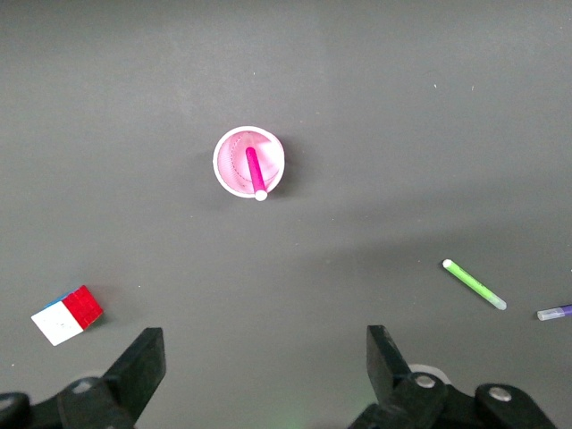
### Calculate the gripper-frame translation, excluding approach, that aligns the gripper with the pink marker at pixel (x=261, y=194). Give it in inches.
0.9 to the left and 2.7 up

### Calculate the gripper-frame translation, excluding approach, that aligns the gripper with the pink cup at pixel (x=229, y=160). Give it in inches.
3.0 to the left and 4.6 up

